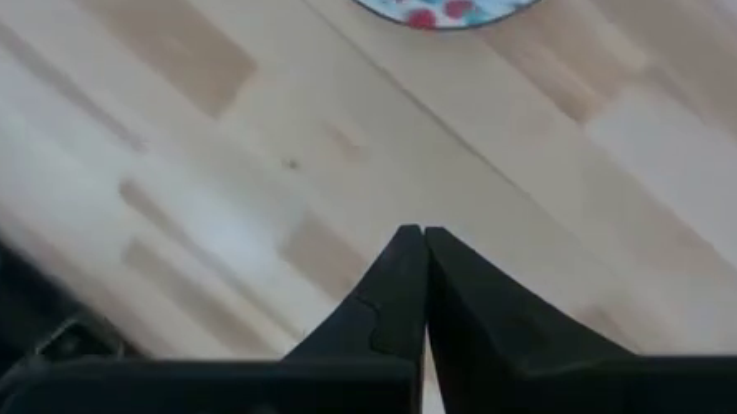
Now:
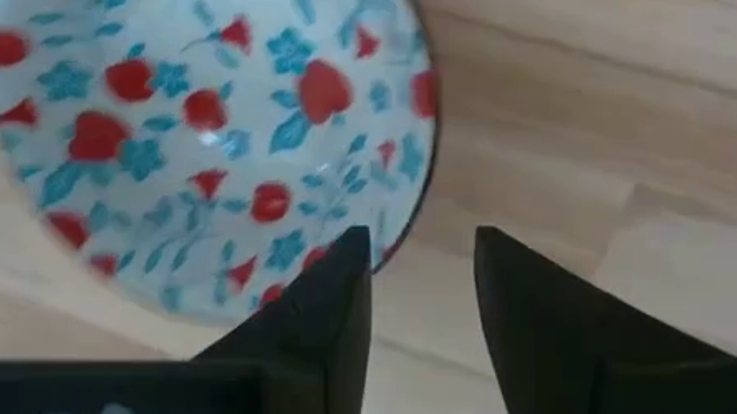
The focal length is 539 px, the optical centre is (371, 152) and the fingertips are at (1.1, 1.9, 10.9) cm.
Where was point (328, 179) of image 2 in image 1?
out of view
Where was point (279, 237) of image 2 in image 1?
out of view
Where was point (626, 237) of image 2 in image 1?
[629, 97]
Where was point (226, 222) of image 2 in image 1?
out of view
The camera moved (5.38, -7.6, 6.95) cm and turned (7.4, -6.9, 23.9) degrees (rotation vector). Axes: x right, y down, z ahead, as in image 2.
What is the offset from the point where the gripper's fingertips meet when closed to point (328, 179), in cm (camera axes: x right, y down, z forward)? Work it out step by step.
Match in image 1: out of view, so can't triangulate
Depth ≈ 16.4 cm
Right of the camera = (x − centre x) × depth / focal length = (328 − 371) × 16.4 / 539 = -1.3 cm
Down from the camera = (y − centre y) × depth / focal length = (179 − 152) × 16.4 / 539 = 0.8 cm
From the fingertips = (right, down, depth) − fingertips = (-1.3, 0.8, 16.4) − (1.1, 1.9, 10.9) = (-2.4, -1.1, 5.5) cm
If I closed now, would that point be between the fingertips? no
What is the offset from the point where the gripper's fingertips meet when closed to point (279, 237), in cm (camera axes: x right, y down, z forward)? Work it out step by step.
Match in image 1: out of view, so can't triangulate
Depth ≈ 16.3 cm
Right of the camera = (x − centre x) × depth / focal length = (279 − 371) × 16.3 / 539 = -2.8 cm
Down from the camera = (y − centre y) × depth / focal length = (237 − 152) × 16.3 / 539 = 2.6 cm
From the fingertips = (right, down, depth) − fingertips = (-2.8, 2.6, 16.3) − (1.1, 1.9, 10.9) = (-3.9, 0.7, 5.4) cm
If I closed now, would that point be between the fingertips? no
